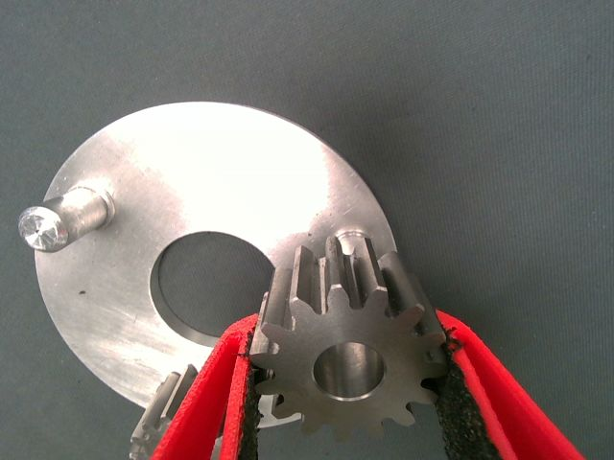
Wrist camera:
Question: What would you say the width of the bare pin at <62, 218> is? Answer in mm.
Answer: about 14 millimetres

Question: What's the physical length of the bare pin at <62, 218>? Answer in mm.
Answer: about 27 millimetres

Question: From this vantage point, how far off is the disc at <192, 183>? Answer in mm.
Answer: about 118 millimetres

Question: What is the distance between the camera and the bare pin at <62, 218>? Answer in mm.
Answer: about 101 millimetres

